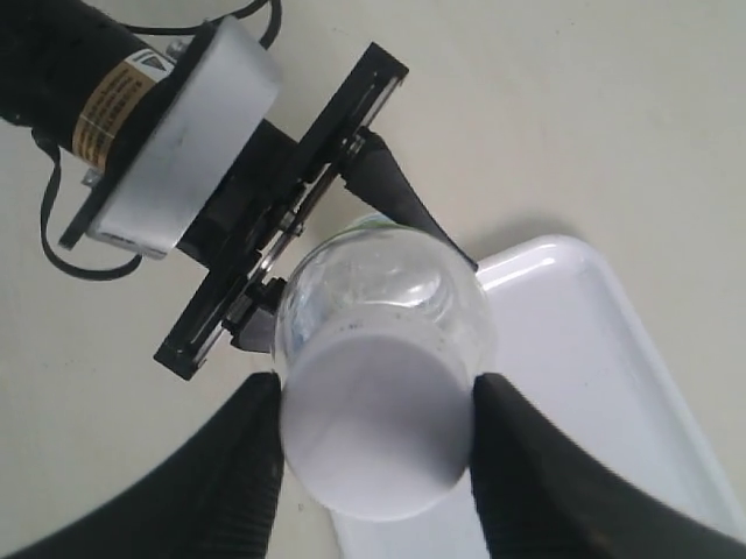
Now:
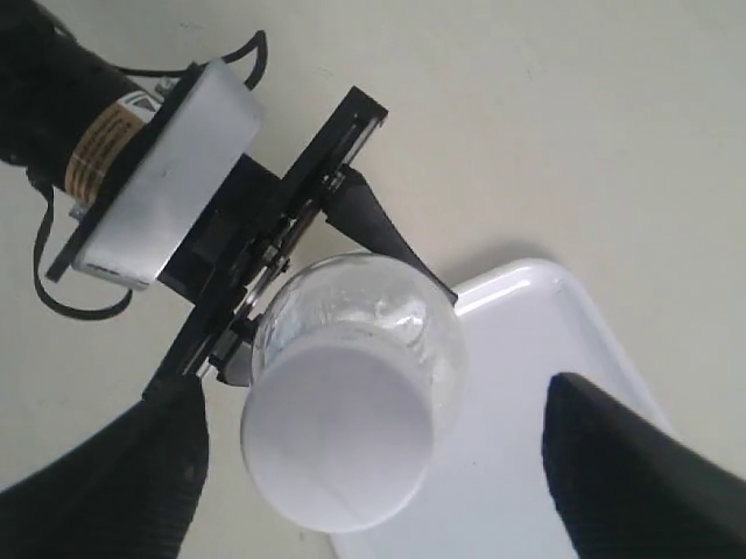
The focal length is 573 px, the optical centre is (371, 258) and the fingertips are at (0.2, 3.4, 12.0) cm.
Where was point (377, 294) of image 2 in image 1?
[403, 270]
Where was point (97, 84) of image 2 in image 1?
[102, 42]
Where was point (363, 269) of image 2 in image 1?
[388, 244]
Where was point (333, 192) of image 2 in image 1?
[352, 157]
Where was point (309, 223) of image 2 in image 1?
[326, 187]
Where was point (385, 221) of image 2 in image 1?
[406, 188]
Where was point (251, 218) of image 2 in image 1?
[267, 183]
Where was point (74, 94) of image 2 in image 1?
[79, 53]
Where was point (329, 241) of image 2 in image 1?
[343, 210]
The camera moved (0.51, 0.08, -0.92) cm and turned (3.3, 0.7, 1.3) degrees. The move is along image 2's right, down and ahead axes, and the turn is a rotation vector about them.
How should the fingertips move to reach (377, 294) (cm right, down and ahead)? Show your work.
In image 1: (403, 270)
Lens distortion: small
With the camera's turn undone = (403, 270) rotated by (-3.3, -0.7, -1.3) degrees = (397, 302)
Disparity in x = 397 - 377 = 20 px
Pixels from centre = 397 - 371 = 26 px
Depth = (focal length · move right - pixels from centre · move ahead) / disparity = (573 · 0.51 - 26 · (-0.92)) / 20 = (292.23 - (-23.92)) / 20 = 316.15 / 20 = 15.8 cm
Right of the camera = (x - centre x) · depth / focal length = (377 - 371) · 15.8 / 573 = 0.2 cm
Down from the camera = (y - centre y) · depth / focal length = (294 - 258) · 15.8 / 573 = 1.0 cm
From the fingertips = (right, down, depth) - fingertips = (0.2, 1.0, 15.8) - (0.2, 3.4, 12.0) = (0.0, -2.4, 3.8) cm
Between the fingers? no
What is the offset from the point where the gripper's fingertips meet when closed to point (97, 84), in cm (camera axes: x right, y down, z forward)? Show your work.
In image 1: (102, 42)
Lens distortion: small
With the camera's turn undone = (102, 42) rotated by (-3.3, -0.7, -1.3) degrees = (94, 84)
Disparity in x = 94 - 97 = -3 px, too small to triangulate
Depth ≈ 23.4 cm
Right of the camera = (x - centre x) · depth / focal length = (97 - 371) · 23.4 / 573 = -11.2 cm
Down from the camera = (y - centre y) · depth / focal length = (84 - 258) · 23.4 / 573 = -7.1 cm
From the fingertips = (right, down, depth) - fingertips = (-11.2, -7.1, 23.4) - (0.2, 3.4, 12.0) = (-11.4, -10.5, 11.4) cm
Between the fingers? no
